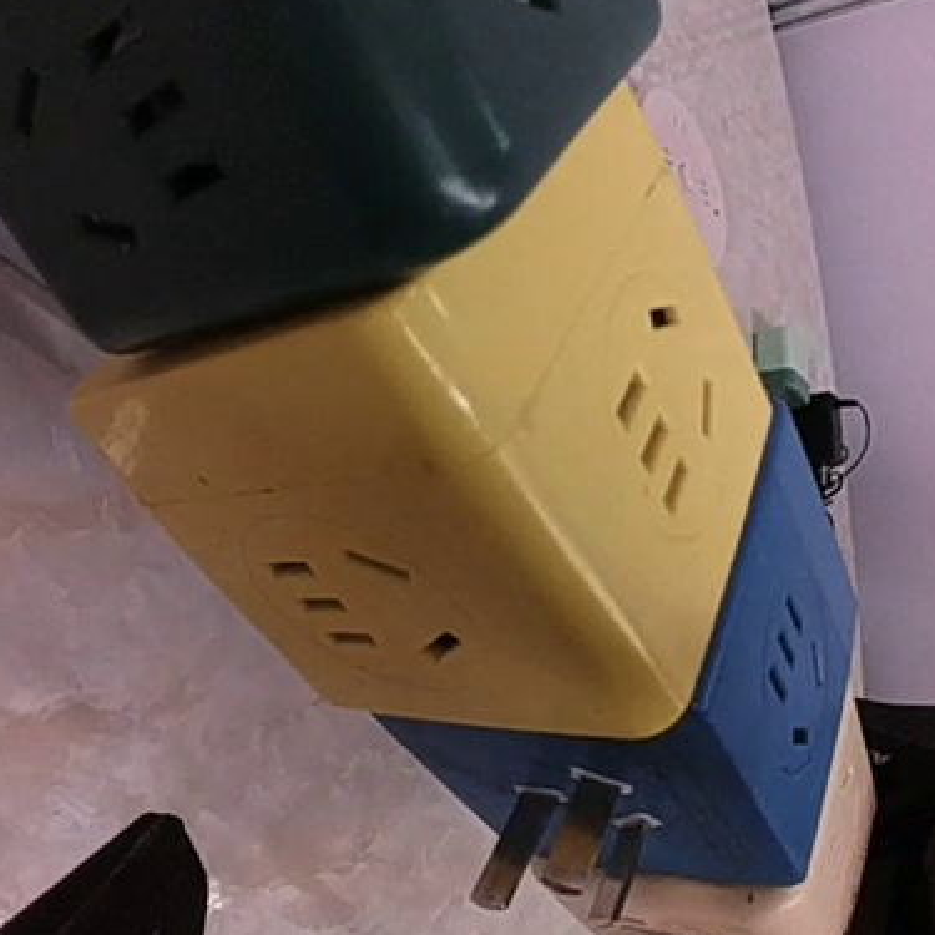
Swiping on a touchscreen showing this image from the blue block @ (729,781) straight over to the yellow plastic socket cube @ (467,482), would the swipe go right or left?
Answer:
left
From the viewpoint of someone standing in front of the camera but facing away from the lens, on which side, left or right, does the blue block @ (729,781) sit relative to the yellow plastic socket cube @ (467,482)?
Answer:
right
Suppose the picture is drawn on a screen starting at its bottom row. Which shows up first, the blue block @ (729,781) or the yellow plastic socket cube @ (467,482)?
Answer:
the blue block
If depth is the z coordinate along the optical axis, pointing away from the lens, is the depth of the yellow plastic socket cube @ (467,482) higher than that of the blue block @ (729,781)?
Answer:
no
